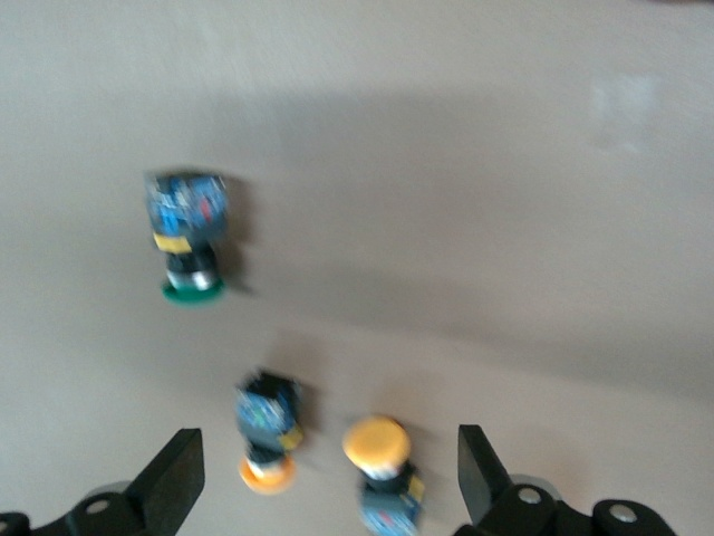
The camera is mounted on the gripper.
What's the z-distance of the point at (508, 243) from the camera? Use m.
0.22 m.
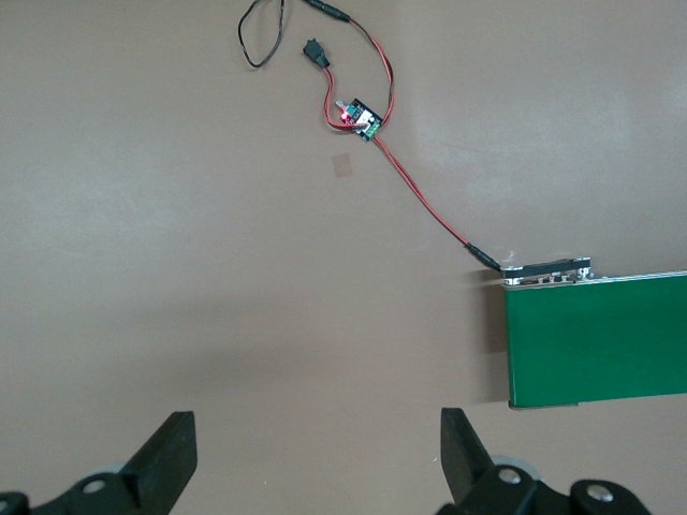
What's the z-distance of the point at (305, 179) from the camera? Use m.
0.56 m.
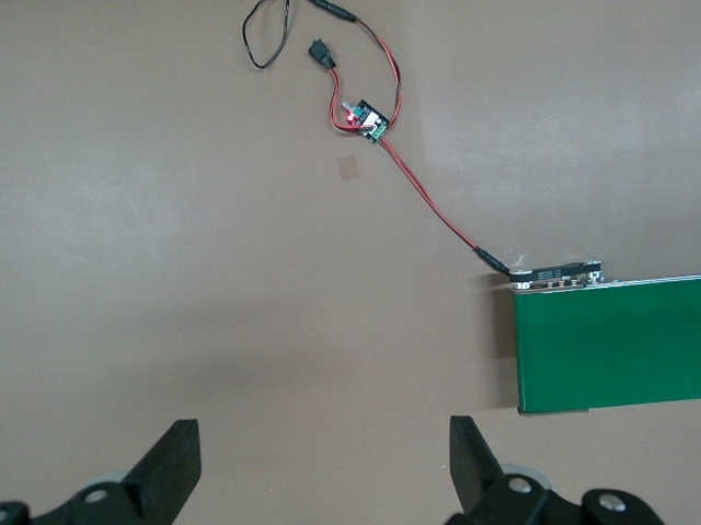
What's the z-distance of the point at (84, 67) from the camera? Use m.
0.56 m.
